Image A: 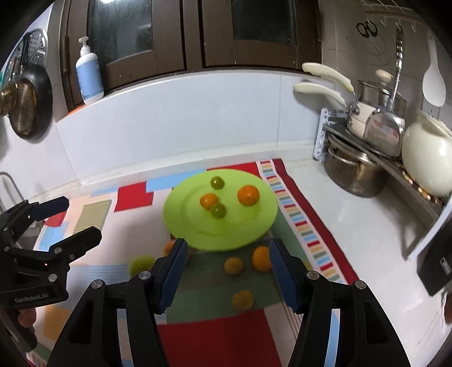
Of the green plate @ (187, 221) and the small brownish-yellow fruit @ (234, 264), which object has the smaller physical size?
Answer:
the small brownish-yellow fruit
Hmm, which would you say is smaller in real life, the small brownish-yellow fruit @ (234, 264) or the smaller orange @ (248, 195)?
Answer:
the small brownish-yellow fruit
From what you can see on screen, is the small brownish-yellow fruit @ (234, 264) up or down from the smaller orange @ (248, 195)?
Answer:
down
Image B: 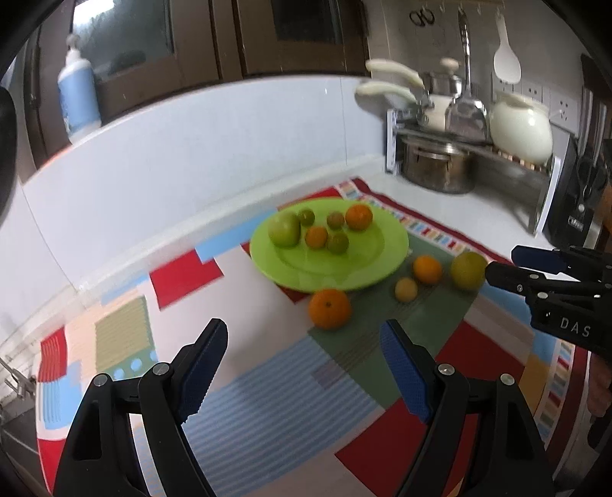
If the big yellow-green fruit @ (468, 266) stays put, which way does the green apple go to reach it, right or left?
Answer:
right
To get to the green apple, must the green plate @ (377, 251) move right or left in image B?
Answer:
left
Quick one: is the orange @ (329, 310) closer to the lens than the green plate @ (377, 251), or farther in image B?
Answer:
closer
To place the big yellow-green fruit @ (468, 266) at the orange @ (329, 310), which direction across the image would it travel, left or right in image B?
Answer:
left
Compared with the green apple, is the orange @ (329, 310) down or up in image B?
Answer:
down
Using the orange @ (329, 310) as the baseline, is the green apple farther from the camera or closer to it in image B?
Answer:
farther
